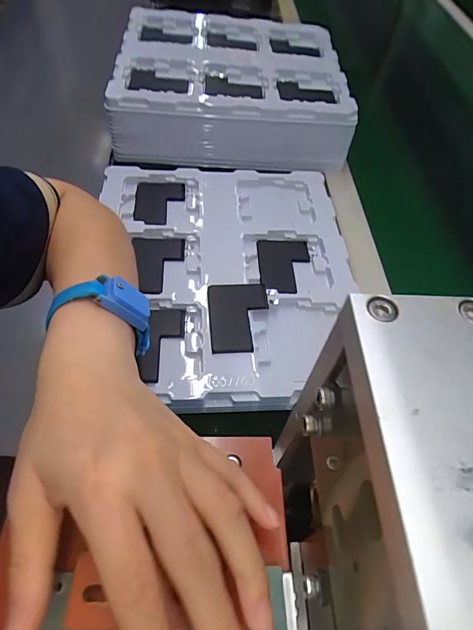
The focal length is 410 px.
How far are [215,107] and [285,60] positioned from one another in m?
0.17

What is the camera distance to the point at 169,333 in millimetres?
391

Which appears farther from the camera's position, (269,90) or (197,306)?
(269,90)

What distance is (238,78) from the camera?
0.57 meters

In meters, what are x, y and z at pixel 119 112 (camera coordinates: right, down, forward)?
(-0.146, -0.252, 0.513)

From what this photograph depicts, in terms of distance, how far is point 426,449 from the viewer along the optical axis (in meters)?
0.10

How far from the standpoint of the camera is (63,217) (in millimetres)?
340

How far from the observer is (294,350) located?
387 mm

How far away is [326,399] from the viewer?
145 millimetres

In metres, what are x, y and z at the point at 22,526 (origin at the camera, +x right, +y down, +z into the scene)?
(-0.087, 0.086, 0.169)

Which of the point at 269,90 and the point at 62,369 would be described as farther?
the point at 269,90

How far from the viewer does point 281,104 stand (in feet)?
1.72

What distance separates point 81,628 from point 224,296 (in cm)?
28.5

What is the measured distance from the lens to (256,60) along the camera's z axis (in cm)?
61.8

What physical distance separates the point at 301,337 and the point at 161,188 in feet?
0.87

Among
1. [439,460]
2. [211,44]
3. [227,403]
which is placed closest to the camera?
[439,460]

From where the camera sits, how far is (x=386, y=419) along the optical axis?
0.343 feet

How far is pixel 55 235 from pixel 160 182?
223 millimetres

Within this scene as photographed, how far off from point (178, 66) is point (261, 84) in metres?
0.12

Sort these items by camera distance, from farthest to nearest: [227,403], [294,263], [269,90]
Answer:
[269,90]
[294,263]
[227,403]

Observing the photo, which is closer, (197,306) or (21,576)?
(21,576)

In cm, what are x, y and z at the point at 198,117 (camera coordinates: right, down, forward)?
(-4.9, -25.3, 52.8)

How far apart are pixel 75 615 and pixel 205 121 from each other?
514 millimetres
